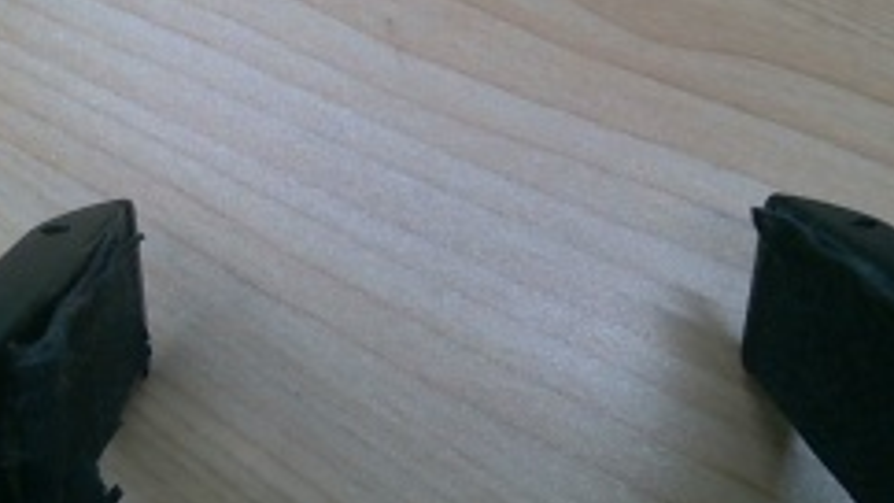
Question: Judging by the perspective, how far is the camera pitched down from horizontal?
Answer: 65 degrees

